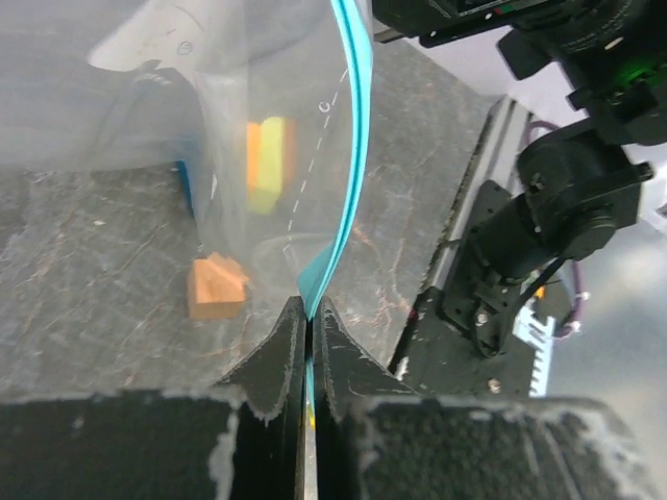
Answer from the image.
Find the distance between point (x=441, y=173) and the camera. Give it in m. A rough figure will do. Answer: 0.48
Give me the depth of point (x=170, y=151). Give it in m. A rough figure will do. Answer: 0.34
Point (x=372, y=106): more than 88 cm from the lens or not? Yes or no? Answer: No.
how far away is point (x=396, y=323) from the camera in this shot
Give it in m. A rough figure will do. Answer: 0.36
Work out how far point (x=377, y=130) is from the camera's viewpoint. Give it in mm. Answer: 473
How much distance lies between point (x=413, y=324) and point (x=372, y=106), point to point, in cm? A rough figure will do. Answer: 25
